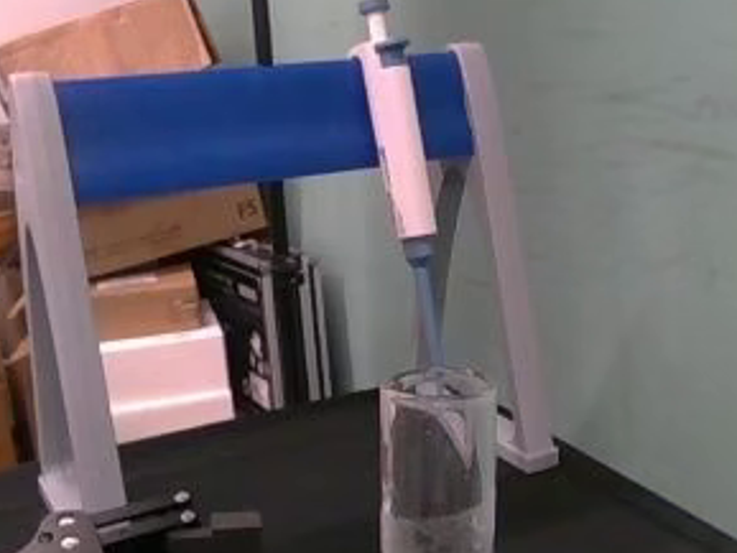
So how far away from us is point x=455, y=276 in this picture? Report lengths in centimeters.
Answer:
135.5 centimeters
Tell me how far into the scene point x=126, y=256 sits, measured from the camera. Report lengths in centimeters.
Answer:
182.1 centimeters
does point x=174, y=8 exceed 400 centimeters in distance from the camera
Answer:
nope
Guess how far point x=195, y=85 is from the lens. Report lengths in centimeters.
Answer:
57.4 centimeters
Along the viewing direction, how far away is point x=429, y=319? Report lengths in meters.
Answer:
0.640 meters
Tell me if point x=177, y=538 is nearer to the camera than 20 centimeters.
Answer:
nope
